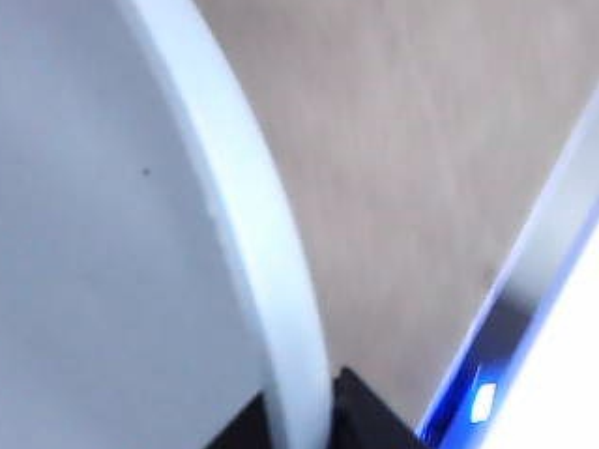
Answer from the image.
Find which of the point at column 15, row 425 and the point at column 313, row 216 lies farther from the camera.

The point at column 313, row 216.

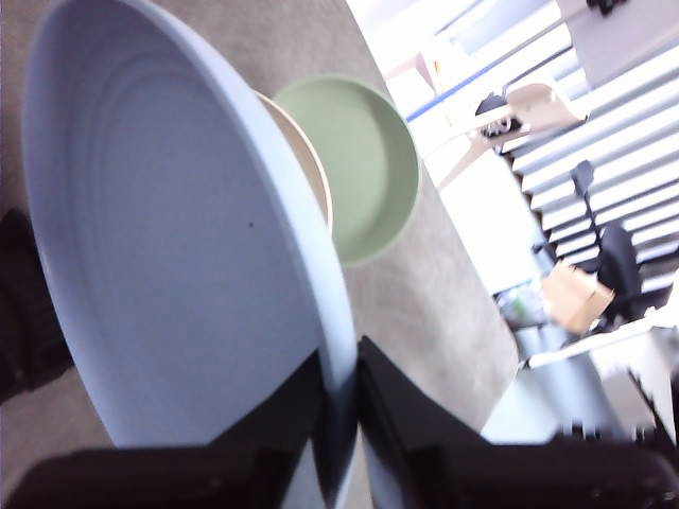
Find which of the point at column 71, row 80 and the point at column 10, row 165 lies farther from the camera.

The point at column 10, row 165.

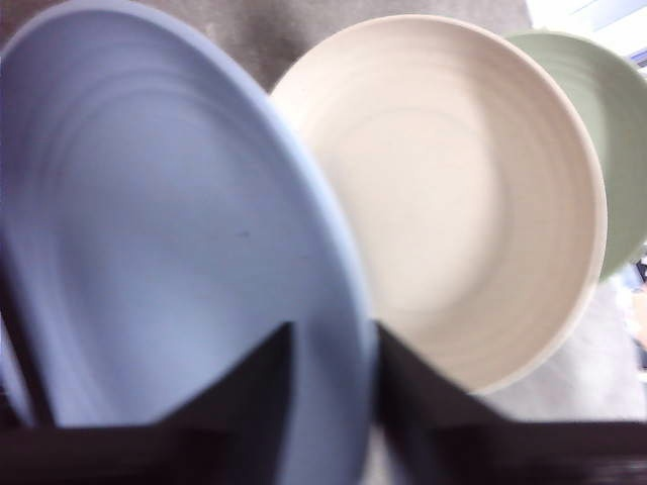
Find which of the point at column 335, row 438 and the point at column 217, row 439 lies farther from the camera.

The point at column 335, row 438.

